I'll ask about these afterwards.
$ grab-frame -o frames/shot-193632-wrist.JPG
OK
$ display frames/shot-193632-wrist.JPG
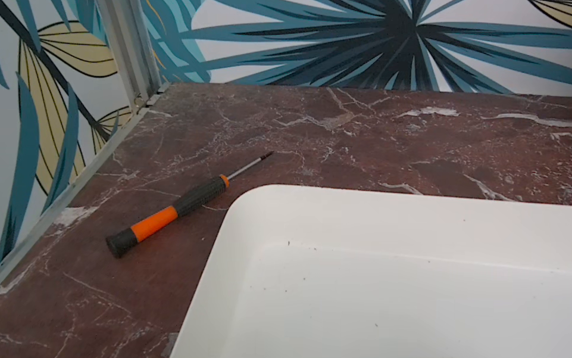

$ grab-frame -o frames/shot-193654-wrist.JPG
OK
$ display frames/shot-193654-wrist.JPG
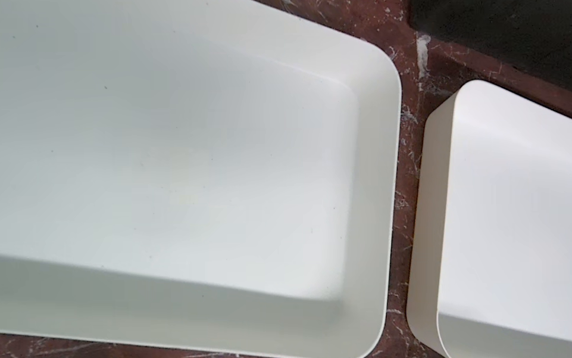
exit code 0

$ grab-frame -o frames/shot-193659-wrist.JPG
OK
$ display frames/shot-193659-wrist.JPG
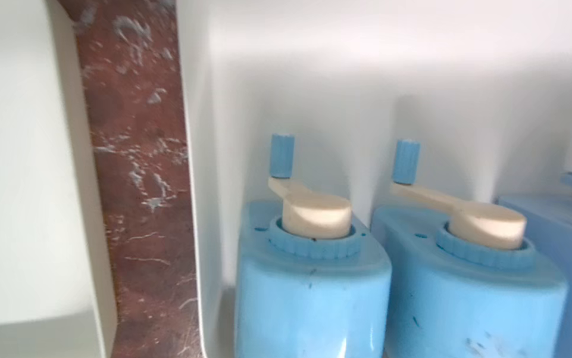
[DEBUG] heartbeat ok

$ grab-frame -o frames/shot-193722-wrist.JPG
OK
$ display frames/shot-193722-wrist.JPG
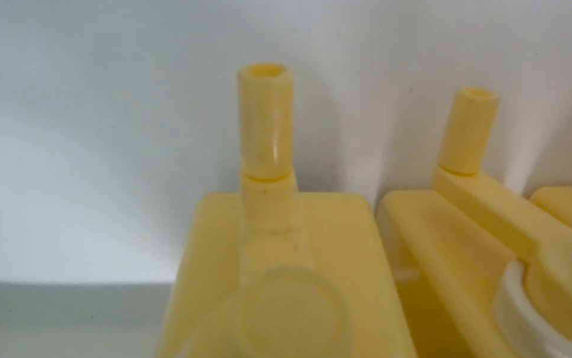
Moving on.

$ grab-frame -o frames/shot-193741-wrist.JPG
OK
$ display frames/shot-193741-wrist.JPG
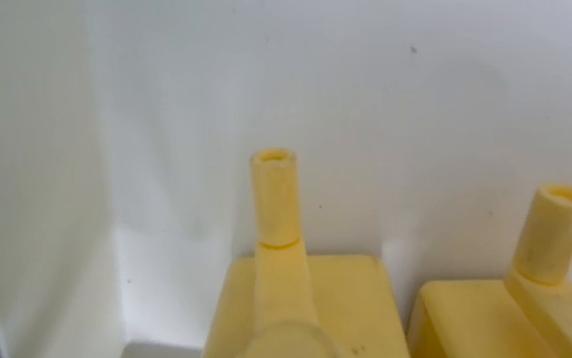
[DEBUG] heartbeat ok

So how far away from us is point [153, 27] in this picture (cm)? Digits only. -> 9.8
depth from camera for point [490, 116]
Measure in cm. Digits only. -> 10.5
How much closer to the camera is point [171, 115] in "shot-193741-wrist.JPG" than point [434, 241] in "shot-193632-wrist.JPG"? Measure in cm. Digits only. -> 13.8
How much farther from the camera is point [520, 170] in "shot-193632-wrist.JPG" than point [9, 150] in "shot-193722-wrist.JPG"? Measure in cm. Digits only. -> 19.1
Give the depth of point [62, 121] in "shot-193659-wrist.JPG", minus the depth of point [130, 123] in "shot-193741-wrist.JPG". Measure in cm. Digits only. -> 4.4
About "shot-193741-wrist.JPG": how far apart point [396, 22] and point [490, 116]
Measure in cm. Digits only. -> 3.4
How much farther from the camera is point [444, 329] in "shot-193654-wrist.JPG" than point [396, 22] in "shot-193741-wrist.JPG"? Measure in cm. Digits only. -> 18.8
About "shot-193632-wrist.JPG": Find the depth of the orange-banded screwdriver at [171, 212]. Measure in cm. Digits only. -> 28.7
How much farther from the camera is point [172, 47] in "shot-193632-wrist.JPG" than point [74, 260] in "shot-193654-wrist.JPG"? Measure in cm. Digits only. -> 26.0
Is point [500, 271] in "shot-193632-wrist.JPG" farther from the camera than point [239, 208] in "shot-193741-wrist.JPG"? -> Yes
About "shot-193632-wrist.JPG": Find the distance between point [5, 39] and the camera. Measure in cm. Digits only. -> 33.3
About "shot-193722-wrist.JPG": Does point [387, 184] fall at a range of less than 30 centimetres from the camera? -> Yes
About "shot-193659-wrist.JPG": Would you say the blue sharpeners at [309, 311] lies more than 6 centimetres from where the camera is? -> Yes
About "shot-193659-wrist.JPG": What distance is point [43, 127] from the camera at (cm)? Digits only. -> 18.9
